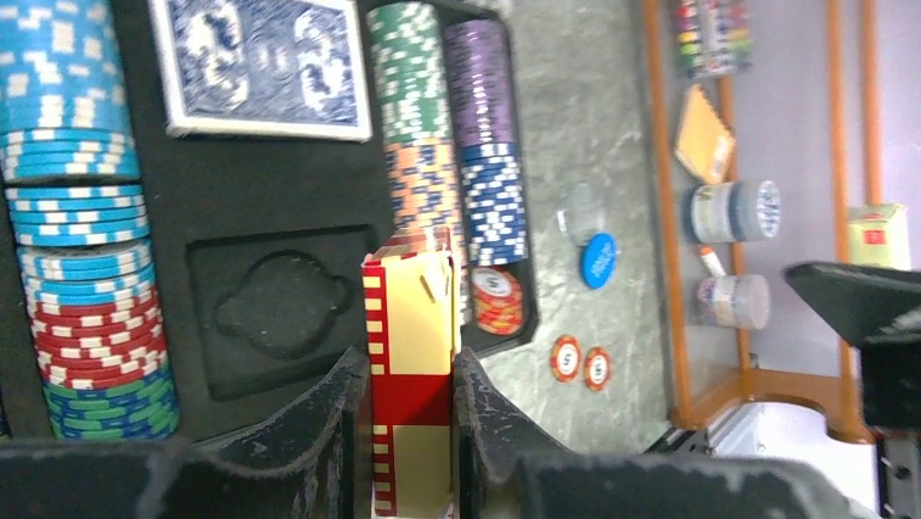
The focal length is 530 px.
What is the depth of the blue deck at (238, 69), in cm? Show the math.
True size ≈ 9.1 cm
Endpoints: (161, 69), (364, 69)
Size in the image = 364 - 161 = 203 px
Distance from the camera = focal length * true size / size in the image = 530 * 9.1 / 203 = 23.8 cm
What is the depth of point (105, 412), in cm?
17.8
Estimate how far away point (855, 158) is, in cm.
52.7
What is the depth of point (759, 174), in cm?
64.2
